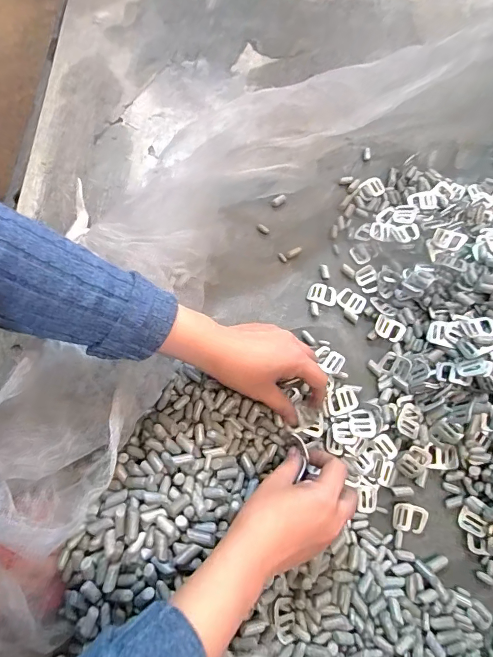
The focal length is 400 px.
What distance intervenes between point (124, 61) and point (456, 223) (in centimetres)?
51.6

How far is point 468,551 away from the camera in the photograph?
1.282 feet

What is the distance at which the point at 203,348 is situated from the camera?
1.076ft

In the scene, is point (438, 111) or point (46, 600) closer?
point (46, 600)

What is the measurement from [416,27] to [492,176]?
27.8 centimetres

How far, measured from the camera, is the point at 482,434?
1.305 feet

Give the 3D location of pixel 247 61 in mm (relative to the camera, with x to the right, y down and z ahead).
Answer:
(2, -390, 582)

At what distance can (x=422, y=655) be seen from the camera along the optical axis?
0.344m

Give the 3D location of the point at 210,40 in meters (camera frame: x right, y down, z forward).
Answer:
(-0.053, -0.428, 0.590)

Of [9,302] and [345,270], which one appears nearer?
[9,302]

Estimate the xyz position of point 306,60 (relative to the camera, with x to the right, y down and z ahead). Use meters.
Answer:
(0.091, -0.407, 0.603)

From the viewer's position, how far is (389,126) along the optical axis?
560mm

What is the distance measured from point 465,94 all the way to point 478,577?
23.90 inches

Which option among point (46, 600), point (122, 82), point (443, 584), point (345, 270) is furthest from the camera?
point (122, 82)

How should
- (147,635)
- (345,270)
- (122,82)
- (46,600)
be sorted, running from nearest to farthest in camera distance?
1. (147,635)
2. (46,600)
3. (345,270)
4. (122,82)

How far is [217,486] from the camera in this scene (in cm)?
35.8

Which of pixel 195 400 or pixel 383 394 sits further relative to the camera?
pixel 383 394

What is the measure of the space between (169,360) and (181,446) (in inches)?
3.43

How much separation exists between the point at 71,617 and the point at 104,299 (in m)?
0.265

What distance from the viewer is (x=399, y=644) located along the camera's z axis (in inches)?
13.48

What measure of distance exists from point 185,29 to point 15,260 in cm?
53.4

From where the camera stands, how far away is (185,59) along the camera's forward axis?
22.87 inches

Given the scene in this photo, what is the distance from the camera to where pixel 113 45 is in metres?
0.590
